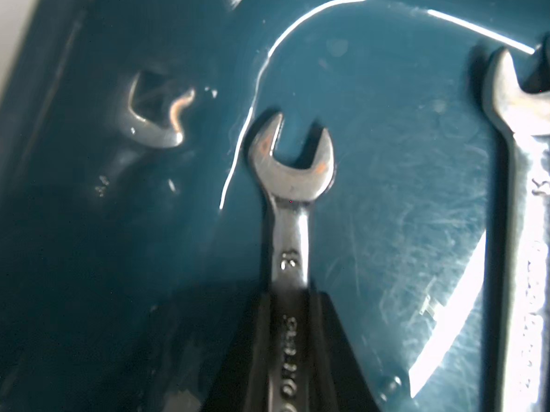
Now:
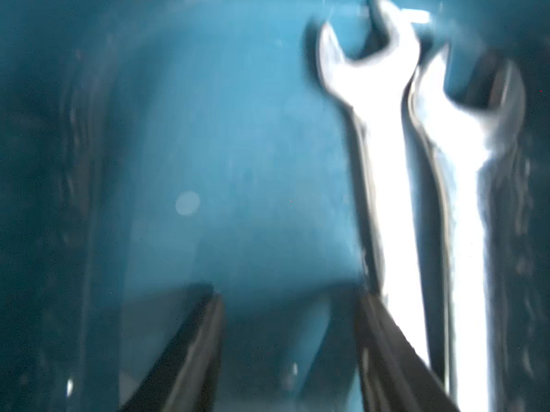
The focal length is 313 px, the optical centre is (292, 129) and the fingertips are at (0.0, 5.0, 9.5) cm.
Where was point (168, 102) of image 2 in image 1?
[327, 84]
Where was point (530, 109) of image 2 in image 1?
out of view
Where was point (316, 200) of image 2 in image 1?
[453, 219]
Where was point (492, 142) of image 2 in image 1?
out of view
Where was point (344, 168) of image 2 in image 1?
[487, 194]
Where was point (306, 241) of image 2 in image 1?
[433, 258]
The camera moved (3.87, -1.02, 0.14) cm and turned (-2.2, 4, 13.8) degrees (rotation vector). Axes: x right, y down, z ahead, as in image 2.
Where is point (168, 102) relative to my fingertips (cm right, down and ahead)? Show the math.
Match in image 1: (327, 84)
Lens distortion: small
With the camera's turn undone = (327, 84) rotated by (2.2, -4, -13.8) degrees = (292, 68)
Parallax in x = 292 - 168 = 124 px
Pixels from centre = 292 - 292 = 0 px
Depth = (focal length * move right - pixels from centre * move ahead) / parallax = (313 * 3.87 - 0 * 0.14) / 124 = (1211.31 - 0) / 124 = 1211.31 / 124 = 9.8 cm
Right of the camera = (x - centre x) * depth / focal length = (168 - 292) * 9.8 / 313 = -3.9 cm
Down from the camera = (y - centre y) * depth / focal length = (102 - 129) * 9.8 / 313 = -0.8 cm
Offset = (right, down, depth) - fingertips = (-3.9, -0.8, 9.8) - (0.0, 5.0, 9.5) = (-3.9, -5.8, 0.3) cm
Would closing now pinch that exact spot? no
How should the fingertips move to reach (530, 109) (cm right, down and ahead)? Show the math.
Match in image 1: out of view, so can't triangulate
Depth: about 9.8 cm
Right of the camera = (x - centre x) * depth / focal length = (530 - 292) * 9.8 / 313 = 7.5 cm
Down from the camera = (y - centre y) * depth / focal length = (109 - 129) * 9.8 / 313 = -0.6 cm
Offset = (right, down, depth) - fingertips = (7.5, -0.6, 9.8) - (0.0, 5.0, 9.5) = (7.5, -5.6, 0.3) cm
Would closing now pinch that exact spot? no
